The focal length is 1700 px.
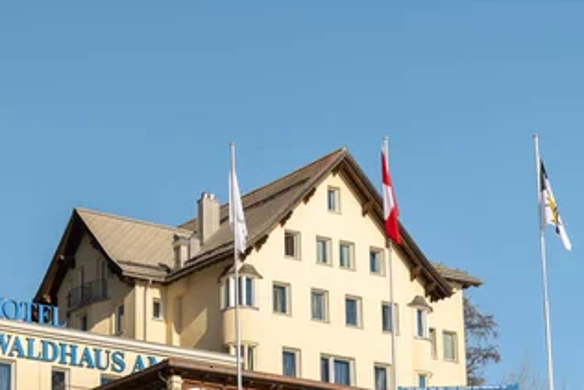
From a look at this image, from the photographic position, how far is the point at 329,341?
6871cm

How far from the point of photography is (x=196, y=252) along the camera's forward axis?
69795 millimetres

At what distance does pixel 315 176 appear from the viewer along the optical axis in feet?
226

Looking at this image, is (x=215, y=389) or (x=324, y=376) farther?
(x=324, y=376)

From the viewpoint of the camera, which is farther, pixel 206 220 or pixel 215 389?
pixel 206 220

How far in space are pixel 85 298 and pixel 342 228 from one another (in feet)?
36.6

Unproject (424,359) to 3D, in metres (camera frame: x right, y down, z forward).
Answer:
(5.41, 6.74, 70.15)

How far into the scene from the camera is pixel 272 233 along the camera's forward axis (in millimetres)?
67918

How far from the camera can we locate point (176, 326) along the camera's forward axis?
227 ft

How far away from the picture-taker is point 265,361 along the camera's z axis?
217ft

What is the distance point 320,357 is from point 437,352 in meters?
6.62

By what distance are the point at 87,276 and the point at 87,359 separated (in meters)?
8.18

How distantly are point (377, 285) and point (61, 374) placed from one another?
14.6 m

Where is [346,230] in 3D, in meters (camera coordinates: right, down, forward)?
(2.24, 1.45, 70.53)

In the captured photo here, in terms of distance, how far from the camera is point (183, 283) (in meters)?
69.0

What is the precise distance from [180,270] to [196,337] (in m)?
2.85

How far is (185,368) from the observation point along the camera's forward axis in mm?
55224

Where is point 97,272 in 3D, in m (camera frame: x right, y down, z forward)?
(-8.13, 3.24, 70.79)

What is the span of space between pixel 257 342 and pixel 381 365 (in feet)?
20.9

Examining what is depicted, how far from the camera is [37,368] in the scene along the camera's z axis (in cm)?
6264

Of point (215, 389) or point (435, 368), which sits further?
point (435, 368)
